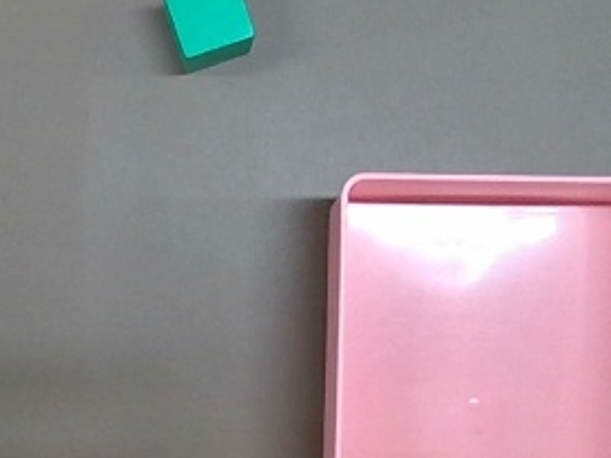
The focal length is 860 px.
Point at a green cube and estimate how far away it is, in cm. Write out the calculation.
Position in the image: (209, 12)
Edges: (174, 30), (245, 7)
Apparent size = √((245 − 174)² + (30 − 7)²) = 75 px
True size ≈ 4.9 cm
Distance from the camera = focal length × true size ÷ apparent size = 860 × 4.9 ÷ 75 = 56.2 cm
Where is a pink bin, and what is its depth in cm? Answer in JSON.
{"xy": [523, 324], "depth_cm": 62.8}
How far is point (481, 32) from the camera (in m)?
0.609
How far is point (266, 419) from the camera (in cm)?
63.8
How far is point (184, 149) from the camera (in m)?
0.619
